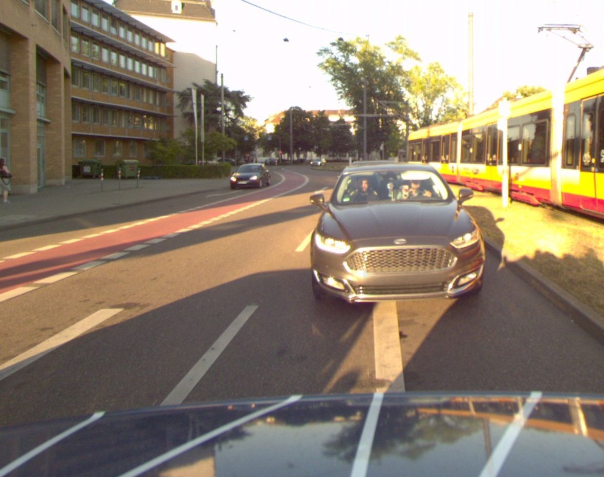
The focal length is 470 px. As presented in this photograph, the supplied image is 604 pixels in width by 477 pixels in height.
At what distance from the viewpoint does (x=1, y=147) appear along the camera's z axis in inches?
856

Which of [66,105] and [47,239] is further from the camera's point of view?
[66,105]

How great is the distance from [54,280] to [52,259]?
6.46 feet

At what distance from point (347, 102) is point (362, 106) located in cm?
234

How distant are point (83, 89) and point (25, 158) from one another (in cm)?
2527

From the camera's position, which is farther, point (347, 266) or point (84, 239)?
point (84, 239)

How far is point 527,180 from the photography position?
12502 millimetres

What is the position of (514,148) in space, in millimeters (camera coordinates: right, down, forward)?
(6743, -2742, 13524)

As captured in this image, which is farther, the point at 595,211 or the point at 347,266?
the point at 595,211

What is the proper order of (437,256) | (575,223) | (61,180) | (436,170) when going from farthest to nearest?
1. (61,180)
2. (436,170)
3. (575,223)
4. (437,256)

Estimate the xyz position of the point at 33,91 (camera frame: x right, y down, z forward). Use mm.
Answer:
(-11654, -6689, 22294)

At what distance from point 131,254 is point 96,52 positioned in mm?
49610

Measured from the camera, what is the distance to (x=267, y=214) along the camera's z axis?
1488 centimetres

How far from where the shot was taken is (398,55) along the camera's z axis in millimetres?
67105

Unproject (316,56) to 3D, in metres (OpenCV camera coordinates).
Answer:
(2.44, -26.13, 64.70)

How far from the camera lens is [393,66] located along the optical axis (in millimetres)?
64178

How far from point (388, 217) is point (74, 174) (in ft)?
124

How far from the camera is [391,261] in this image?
4.26 m

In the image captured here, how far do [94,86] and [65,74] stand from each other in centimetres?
1640

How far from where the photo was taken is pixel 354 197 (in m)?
6.55

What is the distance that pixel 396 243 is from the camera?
4452 millimetres

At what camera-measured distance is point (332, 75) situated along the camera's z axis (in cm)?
6548

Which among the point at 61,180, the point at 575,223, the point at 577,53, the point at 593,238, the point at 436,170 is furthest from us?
the point at 61,180
